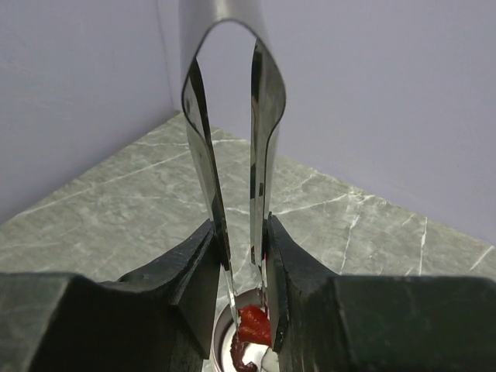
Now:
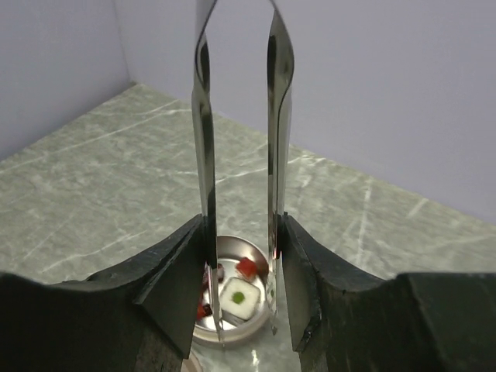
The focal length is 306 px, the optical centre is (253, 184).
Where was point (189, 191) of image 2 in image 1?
[231, 228]
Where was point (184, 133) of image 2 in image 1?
[226, 165]
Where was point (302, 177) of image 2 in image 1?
[350, 216]
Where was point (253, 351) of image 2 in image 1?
out of view
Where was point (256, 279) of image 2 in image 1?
hidden
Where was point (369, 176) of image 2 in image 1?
[424, 217]
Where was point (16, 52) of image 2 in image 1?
[73, 89]
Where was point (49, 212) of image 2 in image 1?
[94, 247]
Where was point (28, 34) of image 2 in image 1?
[84, 72]
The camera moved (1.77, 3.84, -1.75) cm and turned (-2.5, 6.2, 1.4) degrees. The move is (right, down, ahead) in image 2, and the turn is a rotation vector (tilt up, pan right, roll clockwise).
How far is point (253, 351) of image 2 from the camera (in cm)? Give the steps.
In image 1: out of view, so can't triangulate
Depth by eye ≈ 32.5 cm
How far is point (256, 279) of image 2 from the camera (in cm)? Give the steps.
In image 1: hidden, so can't triangulate
Depth by eye ≈ 35.1 cm
